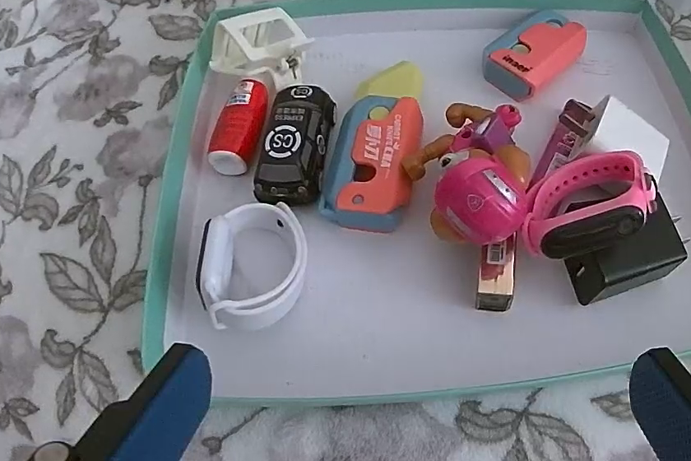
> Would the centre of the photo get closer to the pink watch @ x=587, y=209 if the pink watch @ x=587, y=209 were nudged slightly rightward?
No.
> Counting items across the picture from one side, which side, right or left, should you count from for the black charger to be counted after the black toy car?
Left.
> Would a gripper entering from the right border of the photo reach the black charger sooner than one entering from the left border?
Yes.
